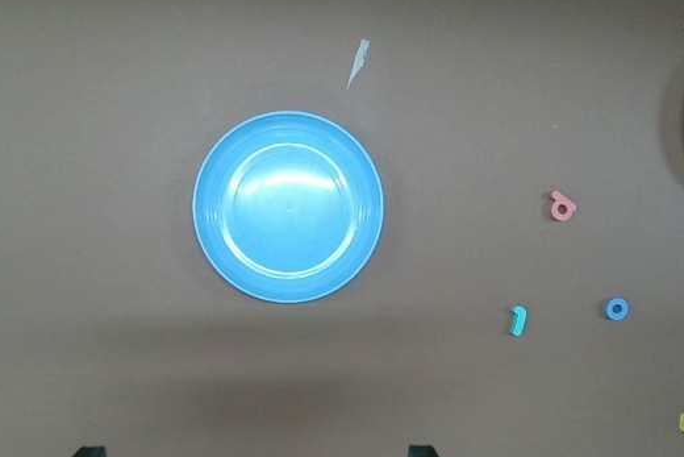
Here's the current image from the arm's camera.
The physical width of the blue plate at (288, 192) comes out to twenty centimetres.
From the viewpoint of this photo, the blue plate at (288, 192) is fifty-five centimetres away.
